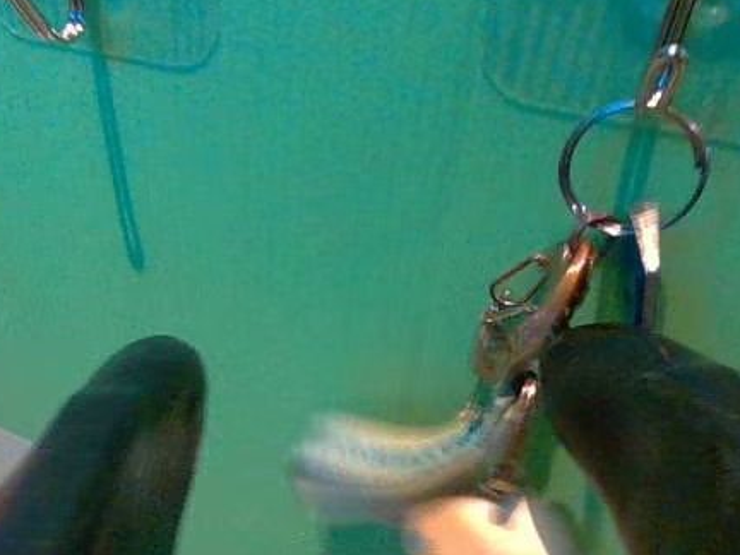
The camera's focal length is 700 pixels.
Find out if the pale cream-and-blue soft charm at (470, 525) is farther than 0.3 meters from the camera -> no
